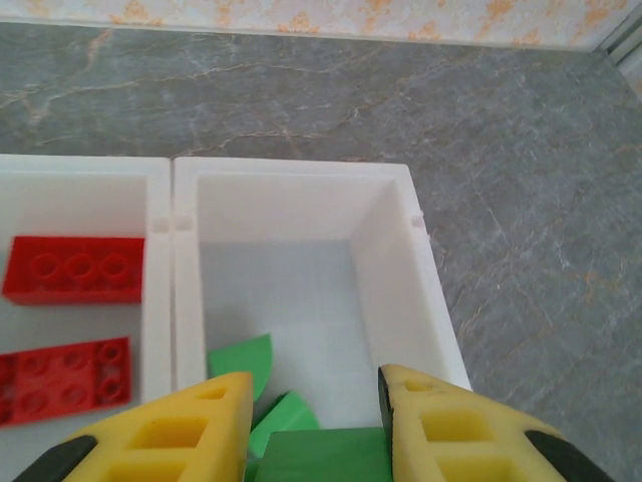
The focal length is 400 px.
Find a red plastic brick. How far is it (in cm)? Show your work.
Pixel: (50, 270)
Edges: (72, 303), (73, 237)
Size in the image = √((73 − 72)² + (303 − 237)²) = 66 px
Real size ≈ 3.4 cm
Distance = focal length × real size ÷ size in the image = 400 × 3.4 ÷ 66 = 20.6 cm
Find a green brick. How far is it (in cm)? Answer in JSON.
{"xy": [344, 454], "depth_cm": 8.3}
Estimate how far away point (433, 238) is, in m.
0.295
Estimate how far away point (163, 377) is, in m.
0.140
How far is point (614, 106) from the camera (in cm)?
43.2
